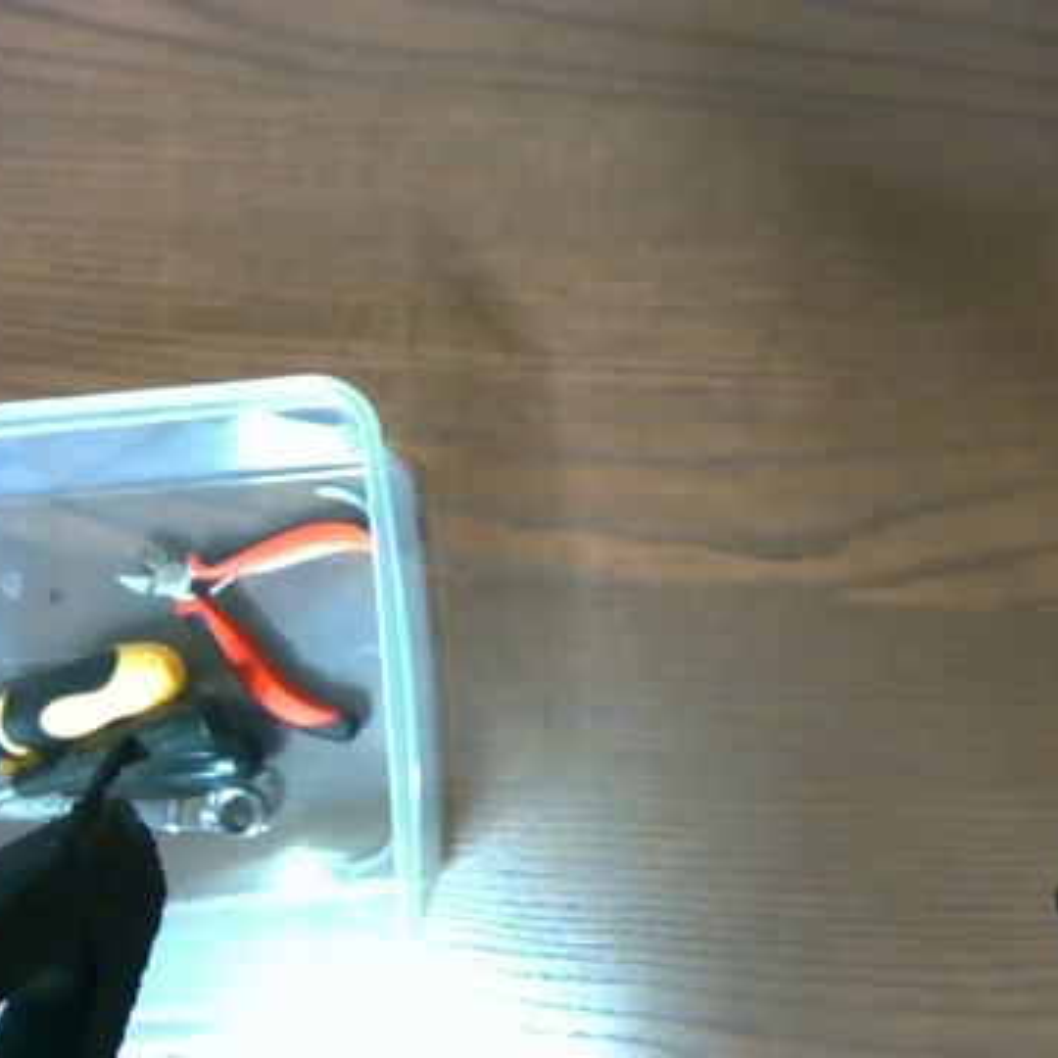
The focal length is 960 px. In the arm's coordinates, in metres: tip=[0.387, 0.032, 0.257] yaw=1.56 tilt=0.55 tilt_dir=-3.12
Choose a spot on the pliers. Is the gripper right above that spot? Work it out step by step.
Pliers: at (192, 577)
Going straight down, the gripper lands at: (622, 704)
Error right in the image ≈ -0.166 m
Error up in the image ≈ 0.046 m
Image right, in the arm's axes = (cos(yaw), sin(yaw)) = (cos(1.56), sin(1.56)) = (0.011, 1.000)
Image up, in the arm's axes = (-sin(yaw), cos(yaw)) = (-1.000, 0.011)
Move = error right · image right + error up · image up = -0.166 · (0.011, 1.000) + 0.046 · (-1.000, 0.011) = (-0.048, -0.165) m
Target = tip + move = (0.387, 0.032) + (-0.048, -0.165) = (0.339, -0.133) m
Length of the move = √((-0.048)² + (-0.165)²) = 0.172 m
Lined up (within 0.02 m)? 0.172 ≥ 0.02, so no
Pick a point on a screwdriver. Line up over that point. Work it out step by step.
Screwdriver: at (121, 680)
Going straight down, the gripper lands at: (622, 704)
Error right in the image ≈ -0.172 m
Error up in the image ≈ 0.008 m
Image right, in the arm's axes = (cos(yaw), sin(yaw)) = (cos(1.56), sin(1.56)) = (0.011, 1.000)
Image up, in the arm's axes = (-sin(yaw), cos(yaw)) = (-1.000, 0.011)
Move = error right · image right + error up · image up = -0.172 · (0.011, 1.000) + 0.008 · (-1.000, 0.011) = (-0.010, -0.172) m
Target = tip + move = (0.387, 0.032) + (-0.010, -0.172) = (0.377, -0.140) m
Length of the move = √((-0.010)² + (-0.172)²) = 0.172 m
Lined up already (within 0.02 m)? 0.172 ≥ 0.02, so no
